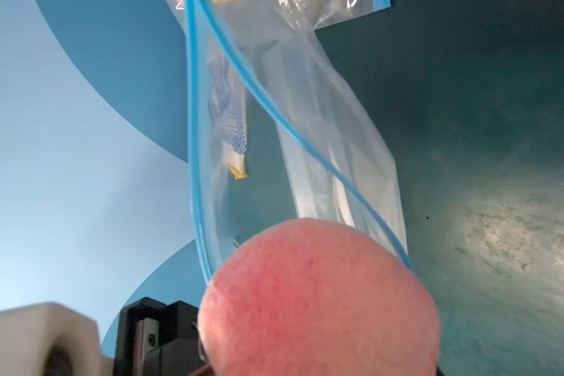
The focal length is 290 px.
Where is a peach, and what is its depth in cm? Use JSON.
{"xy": [319, 318], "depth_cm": 7.2}
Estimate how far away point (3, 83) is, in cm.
44.8
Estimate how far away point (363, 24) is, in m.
0.21
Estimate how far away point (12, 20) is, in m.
0.43
